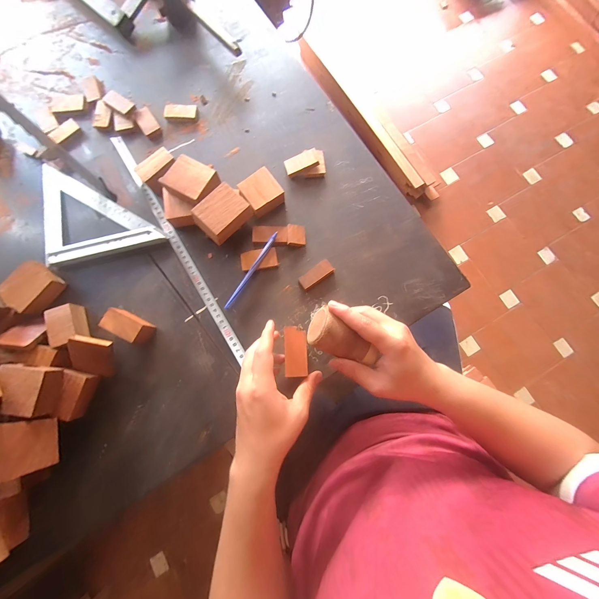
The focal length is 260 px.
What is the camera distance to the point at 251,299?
0.40m

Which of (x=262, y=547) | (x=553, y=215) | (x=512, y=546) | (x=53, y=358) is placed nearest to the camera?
(x=512, y=546)

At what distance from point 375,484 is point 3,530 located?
45.1 centimetres

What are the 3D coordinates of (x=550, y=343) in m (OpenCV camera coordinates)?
(1.183, 0.207, 1.227)

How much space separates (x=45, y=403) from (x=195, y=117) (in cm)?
48.6

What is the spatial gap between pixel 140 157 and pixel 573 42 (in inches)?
100.58

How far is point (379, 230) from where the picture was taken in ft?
1.38

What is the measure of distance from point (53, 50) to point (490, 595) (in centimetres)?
96.8

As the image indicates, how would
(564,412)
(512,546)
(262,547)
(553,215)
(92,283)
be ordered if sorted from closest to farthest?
(512,546) → (262,547) → (92,283) → (564,412) → (553,215)

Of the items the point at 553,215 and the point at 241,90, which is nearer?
the point at 241,90

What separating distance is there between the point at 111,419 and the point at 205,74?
0.61m

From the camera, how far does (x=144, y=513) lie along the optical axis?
3.382 feet

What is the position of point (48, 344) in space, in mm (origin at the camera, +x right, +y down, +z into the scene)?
(-347, 62, 360)

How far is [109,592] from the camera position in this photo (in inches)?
40.73

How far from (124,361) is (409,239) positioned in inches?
18.55

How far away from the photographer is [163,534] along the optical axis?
41.96 inches

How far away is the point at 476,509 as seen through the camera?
267mm

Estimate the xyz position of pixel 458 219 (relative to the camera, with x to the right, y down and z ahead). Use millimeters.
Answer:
(837, -422, 1373)

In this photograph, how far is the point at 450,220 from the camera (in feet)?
4.50

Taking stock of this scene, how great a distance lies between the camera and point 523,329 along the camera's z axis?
1248mm

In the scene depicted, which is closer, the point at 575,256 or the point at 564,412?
the point at 564,412

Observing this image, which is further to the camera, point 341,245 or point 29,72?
point 29,72

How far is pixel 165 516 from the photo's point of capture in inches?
41.89
